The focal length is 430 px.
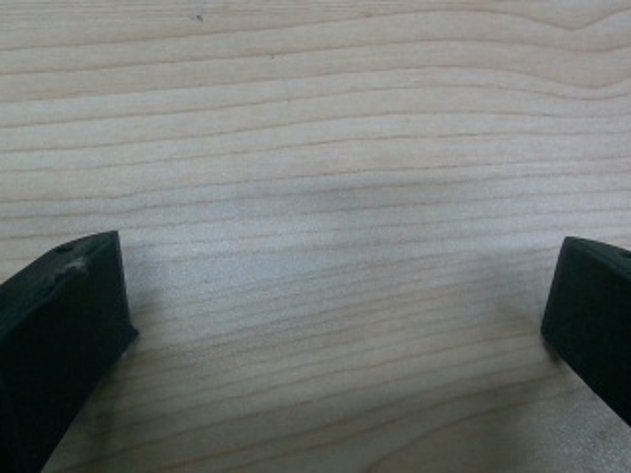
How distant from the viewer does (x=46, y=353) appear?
0.06 m

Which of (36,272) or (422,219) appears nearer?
(36,272)

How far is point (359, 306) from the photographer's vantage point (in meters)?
0.10

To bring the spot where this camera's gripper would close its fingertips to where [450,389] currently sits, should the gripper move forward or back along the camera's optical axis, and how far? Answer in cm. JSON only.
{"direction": "back", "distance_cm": 1.9}

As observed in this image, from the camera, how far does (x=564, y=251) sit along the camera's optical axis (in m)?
0.08

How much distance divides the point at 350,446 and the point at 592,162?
0.326ft

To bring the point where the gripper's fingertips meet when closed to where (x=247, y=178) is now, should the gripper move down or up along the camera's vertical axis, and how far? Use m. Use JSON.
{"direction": "up", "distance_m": 0.022}

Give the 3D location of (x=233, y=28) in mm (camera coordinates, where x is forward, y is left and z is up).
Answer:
(136, 27, 67)

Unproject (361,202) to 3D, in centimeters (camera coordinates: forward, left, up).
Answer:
(11.2, -1.2, 0.9)

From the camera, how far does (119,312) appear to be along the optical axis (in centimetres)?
7.8

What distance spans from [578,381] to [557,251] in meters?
0.03

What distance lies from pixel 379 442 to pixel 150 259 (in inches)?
2.63

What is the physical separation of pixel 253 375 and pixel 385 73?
0.10m

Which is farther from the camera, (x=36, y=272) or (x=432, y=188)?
(x=432, y=188)

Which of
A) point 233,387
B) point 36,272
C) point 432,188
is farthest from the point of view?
point 432,188

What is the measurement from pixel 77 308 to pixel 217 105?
2.98 inches

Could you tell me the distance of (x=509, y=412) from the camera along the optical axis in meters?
0.09

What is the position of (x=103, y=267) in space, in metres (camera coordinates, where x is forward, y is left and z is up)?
(0.073, 0.037, -0.005)

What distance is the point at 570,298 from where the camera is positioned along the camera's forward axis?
0.267 ft

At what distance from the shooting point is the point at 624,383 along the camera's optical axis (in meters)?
0.07

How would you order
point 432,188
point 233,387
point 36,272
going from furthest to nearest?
1. point 432,188
2. point 233,387
3. point 36,272

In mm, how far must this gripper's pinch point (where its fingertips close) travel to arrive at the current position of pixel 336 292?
13

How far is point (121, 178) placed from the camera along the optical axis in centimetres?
11.2

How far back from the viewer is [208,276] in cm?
10.2

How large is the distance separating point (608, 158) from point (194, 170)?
0.11m

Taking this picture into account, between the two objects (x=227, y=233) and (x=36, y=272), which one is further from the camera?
(x=227, y=233)

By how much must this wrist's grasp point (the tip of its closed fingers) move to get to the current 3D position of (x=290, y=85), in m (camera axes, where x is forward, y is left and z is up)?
(0.014, 0.012, 0.052)
